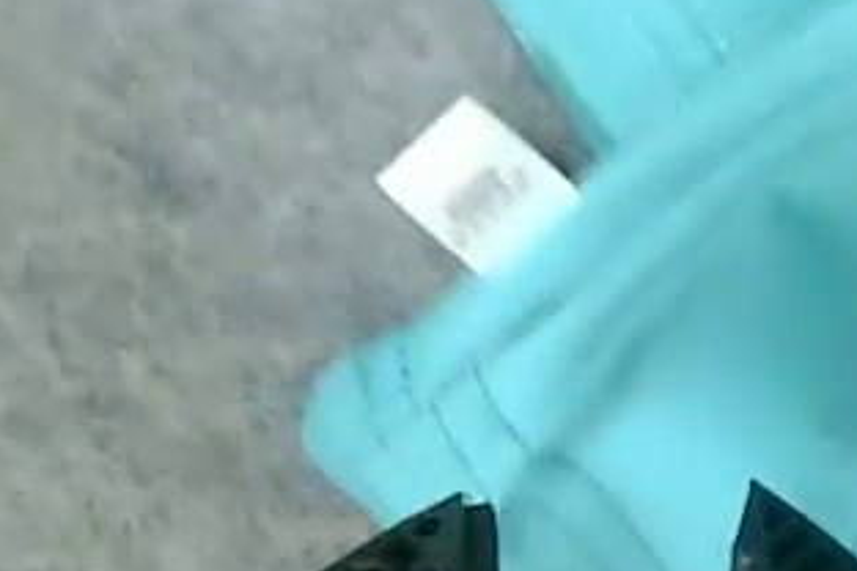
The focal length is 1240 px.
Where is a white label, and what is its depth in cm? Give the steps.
Location: (468, 177)
Endpoints: (424, 134), (531, 241)
Size in pixels = √((531 − 424)² + (241 − 134)²) = 151 px
Physical size ≈ 1.8 cm
Depth = focal length × physical size / size in pixels = 1240 × 1.8 / 151 = 14.8 cm
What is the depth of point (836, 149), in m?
0.146
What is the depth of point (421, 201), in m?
0.153
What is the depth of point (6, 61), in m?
0.148
